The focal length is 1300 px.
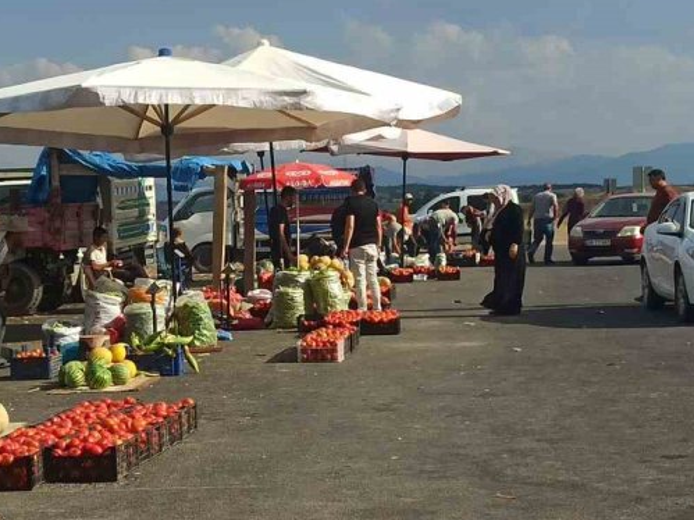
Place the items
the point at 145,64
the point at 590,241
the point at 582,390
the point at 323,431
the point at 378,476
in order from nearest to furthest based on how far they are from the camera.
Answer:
1. the point at 378,476
2. the point at 323,431
3. the point at 582,390
4. the point at 145,64
5. the point at 590,241

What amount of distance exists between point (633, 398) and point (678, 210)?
7.76 meters

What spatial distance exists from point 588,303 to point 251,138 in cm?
619

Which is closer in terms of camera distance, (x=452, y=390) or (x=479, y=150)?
(x=452, y=390)

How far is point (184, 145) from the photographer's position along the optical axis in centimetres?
1848

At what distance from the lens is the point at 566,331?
662 inches

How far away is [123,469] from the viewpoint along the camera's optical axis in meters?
8.33

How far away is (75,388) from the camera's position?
1260cm

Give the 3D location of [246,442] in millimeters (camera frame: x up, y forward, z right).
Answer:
(-1350, 9532, -738)

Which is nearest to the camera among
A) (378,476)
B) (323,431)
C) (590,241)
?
(378,476)

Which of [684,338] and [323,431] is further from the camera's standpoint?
[684,338]

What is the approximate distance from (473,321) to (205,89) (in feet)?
21.7

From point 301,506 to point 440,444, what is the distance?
215 centimetres

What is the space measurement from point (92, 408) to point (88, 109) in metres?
8.12

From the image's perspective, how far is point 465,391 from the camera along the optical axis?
467 inches

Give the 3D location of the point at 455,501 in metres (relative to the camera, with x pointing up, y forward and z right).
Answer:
(-1.39, 7.52, 0.62)

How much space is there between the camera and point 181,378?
1315 centimetres

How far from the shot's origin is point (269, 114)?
57.2 ft

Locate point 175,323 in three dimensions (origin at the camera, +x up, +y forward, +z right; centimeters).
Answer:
(-74, 1515, -201)

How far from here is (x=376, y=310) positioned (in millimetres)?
18095

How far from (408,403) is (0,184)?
14640 millimetres

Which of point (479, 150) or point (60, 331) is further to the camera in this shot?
point (479, 150)

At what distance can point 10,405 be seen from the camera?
11.8 m
